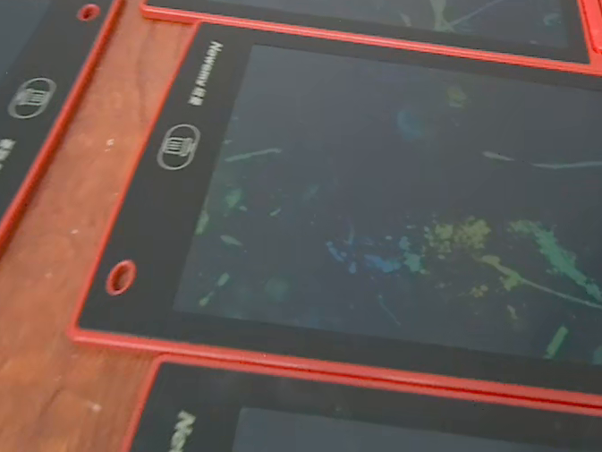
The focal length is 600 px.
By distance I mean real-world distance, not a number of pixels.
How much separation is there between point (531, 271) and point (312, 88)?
10.7cm

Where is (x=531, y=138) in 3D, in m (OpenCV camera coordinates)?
(0.092, -0.033, 0.225)

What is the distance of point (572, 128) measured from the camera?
22.8 centimetres

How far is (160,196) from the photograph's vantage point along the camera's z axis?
21.1cm

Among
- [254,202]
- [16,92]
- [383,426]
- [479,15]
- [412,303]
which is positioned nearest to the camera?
[383,426]

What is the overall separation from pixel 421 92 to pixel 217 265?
0.347ft

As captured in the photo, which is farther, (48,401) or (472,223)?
(472,223)

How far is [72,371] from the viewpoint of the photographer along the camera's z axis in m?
0.181

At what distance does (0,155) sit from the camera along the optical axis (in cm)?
22.1

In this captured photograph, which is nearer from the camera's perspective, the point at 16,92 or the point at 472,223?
the point at 472,223

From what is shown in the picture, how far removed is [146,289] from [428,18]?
6.52 inches

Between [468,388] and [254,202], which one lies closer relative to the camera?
[468,388]

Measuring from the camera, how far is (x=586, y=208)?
207mm

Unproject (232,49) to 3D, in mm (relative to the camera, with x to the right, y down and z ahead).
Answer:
(-27, -69, 251)

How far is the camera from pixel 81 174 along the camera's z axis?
21.9cm

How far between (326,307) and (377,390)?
2.8 cm

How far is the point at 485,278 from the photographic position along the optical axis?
0.192m

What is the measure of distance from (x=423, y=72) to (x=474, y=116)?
30 mm

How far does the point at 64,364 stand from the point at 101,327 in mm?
13

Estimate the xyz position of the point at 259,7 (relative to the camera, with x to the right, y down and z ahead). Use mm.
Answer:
(-17, -92, 268)

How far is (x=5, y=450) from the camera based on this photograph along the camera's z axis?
170 mm

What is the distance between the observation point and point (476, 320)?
184 mm

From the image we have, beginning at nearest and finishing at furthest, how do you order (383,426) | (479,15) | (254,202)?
(383,426) < (254,202) < (479,15)
